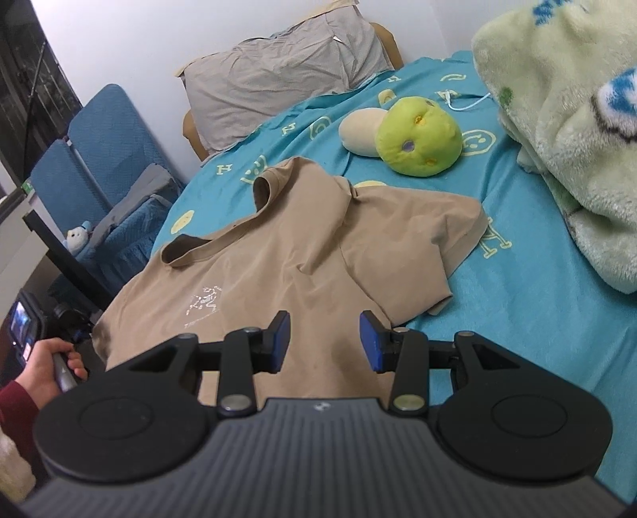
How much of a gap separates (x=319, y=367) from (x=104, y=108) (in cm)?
135.5

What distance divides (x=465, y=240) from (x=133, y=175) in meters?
1.32

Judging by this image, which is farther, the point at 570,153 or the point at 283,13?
the point at 283,13

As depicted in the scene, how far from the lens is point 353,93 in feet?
2.42

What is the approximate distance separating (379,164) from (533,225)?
9.49 inches

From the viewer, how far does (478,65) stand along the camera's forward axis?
23.9 cm

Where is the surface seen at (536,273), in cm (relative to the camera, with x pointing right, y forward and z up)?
(18.5, 21.1, -2.2)

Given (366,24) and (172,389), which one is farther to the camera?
(366,24)

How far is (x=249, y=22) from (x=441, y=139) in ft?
3.12

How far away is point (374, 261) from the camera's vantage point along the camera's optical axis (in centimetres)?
24.9

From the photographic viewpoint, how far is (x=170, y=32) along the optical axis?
79.6 centimetres

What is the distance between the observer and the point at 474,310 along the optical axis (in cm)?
21.0

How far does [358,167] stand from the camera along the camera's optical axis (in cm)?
43.2

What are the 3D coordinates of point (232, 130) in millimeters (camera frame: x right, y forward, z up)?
(-292, 859, 376)

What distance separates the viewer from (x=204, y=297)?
1.101 feet

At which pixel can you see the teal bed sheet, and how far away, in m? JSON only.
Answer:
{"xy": [518, 318], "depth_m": 0.191}

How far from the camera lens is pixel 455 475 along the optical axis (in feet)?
0.11

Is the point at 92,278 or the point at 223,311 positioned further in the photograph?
the point at 92,278
